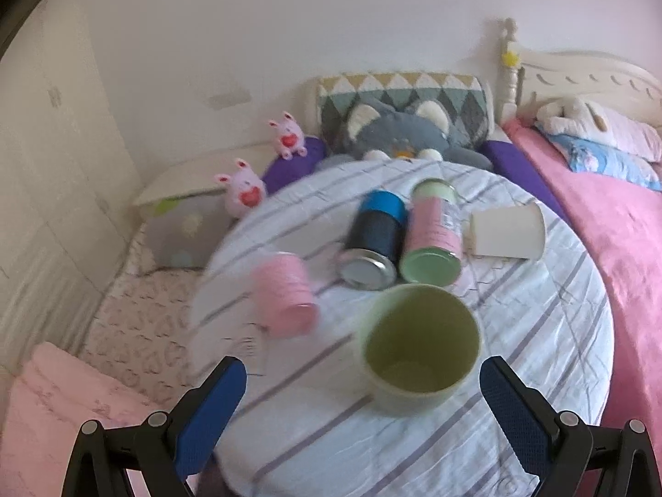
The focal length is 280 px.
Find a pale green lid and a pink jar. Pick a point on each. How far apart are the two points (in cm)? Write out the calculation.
Pale green lid: pixel (434, 266), depth: about 28.4 cm
Pink jar: pixel (284, 297), depth: about 25.7 cm
Difference across the image: about 15.0 cm
Depth difference = 28.4 - 25.7 = 2.7 cm
Straight-line distance = sqrt(difference across the image^2 + depth difference^2) = sqrt(15.0^2 + 2.7^2) = 15.2 cm
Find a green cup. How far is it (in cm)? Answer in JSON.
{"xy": [417, 341], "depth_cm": 22.6}
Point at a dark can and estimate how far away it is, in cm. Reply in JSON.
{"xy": [368, 258], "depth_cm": 28.0}
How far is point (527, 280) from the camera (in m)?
0.299
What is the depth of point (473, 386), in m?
0.230
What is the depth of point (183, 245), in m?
0.963
